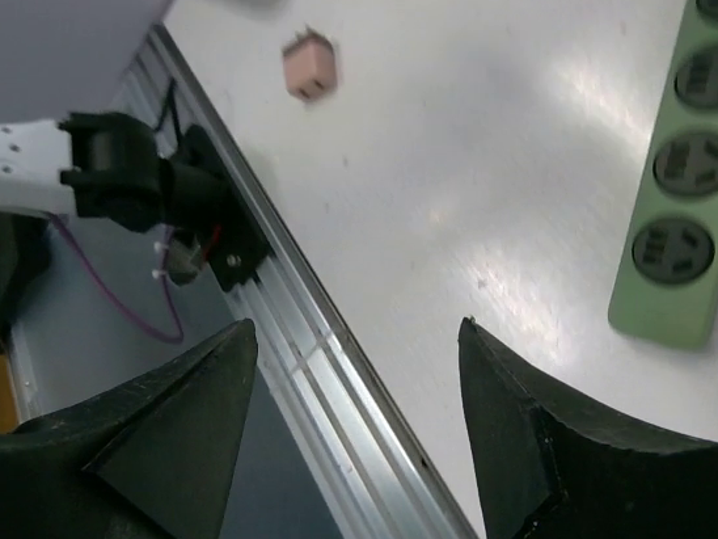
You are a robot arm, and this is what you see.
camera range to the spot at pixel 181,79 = 61.3 cm.
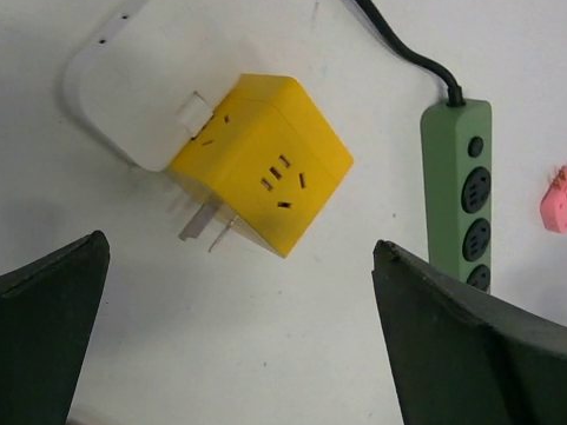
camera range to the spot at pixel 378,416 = 41.4 cm.
